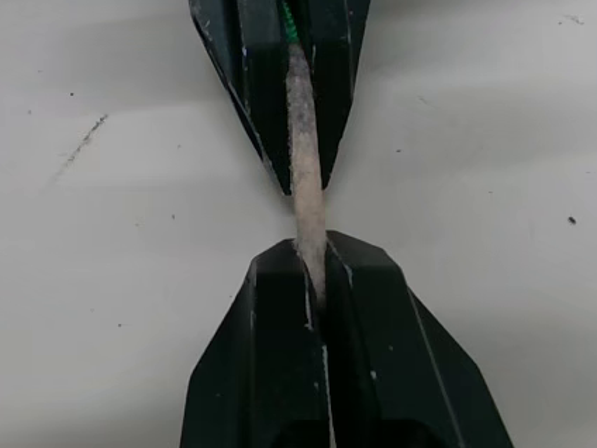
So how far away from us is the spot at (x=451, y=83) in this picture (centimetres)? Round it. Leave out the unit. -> 14
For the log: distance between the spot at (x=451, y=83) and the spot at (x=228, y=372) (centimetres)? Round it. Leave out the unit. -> 10
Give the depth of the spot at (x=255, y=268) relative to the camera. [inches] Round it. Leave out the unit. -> 3
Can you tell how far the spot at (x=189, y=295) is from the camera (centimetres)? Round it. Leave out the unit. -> 11
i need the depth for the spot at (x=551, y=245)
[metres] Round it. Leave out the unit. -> 0.12
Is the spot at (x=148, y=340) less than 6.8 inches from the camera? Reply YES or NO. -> YES
